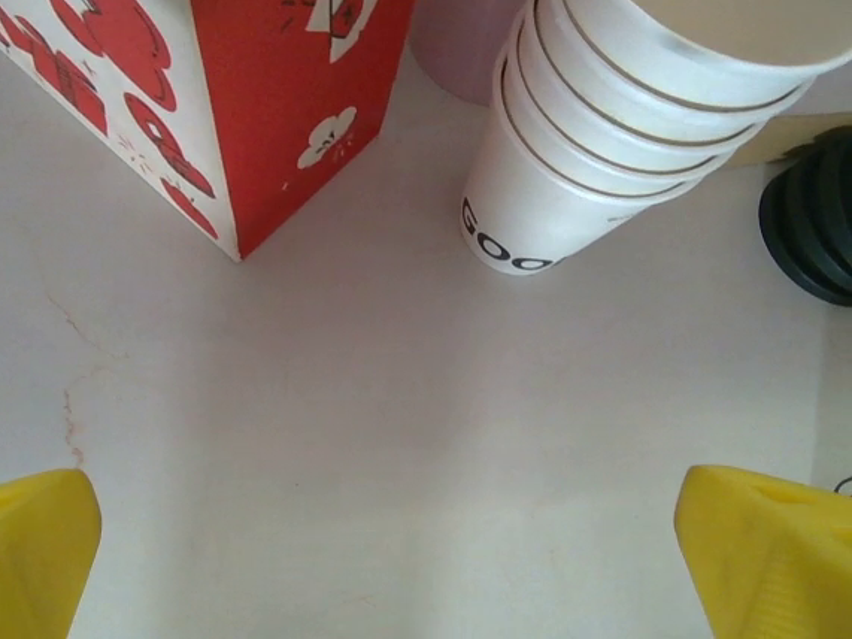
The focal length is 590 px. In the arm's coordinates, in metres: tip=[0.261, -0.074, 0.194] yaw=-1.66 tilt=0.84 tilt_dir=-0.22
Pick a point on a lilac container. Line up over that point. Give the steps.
Lilac container: at (472, 5)
Where the gripper would land: (331, 508)
Offset right in the image ≈ 0.062 m
Offset up in the image ≈ 0.229 m
Image right, in the arm's axes = (cos(yaw), sin(yaw)) = (cos(-1.66), sin(-1.66)) = (-0.089, -0.996)
Image up, in the arm's axes = (-sin(yaw), cos(yaw)) = (0.996, -0.089)
Move = offset right * image right + offset up * image up = 0.062 * (-0.089, -0.996) + 0.229 * (0.996, -0.089) = (0.223, -0.082) m
Target = tip + move = (0.261, -0.074) + (0.223, -0.082) = (0.484, -0.156) m
Distance to move = sqrt(0.223^2 + (-0.082)^2) = 0.238 m
Already lined up (within 0.02 m)? 0.238 >= 0.02, so no
